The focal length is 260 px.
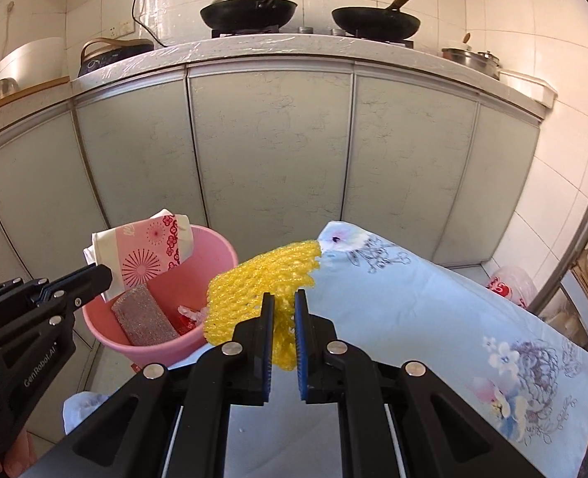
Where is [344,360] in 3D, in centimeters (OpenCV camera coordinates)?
(1.5, 3.6, 6.9)

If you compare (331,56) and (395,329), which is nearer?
(395,329)

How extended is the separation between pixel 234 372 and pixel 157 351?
19.4 cm

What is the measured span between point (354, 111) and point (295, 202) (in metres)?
0.298

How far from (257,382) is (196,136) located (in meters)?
0.635

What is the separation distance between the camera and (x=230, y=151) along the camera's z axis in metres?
0.606

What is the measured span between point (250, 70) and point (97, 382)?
99.4cm

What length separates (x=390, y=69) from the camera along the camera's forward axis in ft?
1.579

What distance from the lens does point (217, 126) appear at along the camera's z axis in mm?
562

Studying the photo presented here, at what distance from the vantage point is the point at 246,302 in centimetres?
13.1

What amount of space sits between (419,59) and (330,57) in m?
0.225

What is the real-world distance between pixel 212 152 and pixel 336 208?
377 millimetres

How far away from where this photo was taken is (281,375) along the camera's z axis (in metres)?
0.211

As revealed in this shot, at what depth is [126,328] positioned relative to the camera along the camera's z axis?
0.320m

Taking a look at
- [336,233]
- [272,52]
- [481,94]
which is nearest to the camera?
[336,233]

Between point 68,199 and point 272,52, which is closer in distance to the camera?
point 272,52

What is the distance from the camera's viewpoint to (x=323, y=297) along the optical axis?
0.284 m

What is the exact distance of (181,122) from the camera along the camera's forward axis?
54.4 centimetres

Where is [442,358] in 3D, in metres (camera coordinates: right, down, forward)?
(0.159, 0.127, 0.216)

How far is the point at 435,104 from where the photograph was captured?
0.534 meters

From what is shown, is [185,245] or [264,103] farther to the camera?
[264,103]

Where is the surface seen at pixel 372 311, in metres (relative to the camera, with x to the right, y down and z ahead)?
(0.088, 0.081, 0.269)

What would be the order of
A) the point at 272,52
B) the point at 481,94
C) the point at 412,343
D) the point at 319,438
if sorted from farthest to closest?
the point at 481,94, the point at 272,52, the point at 412,343, the point at 319,438
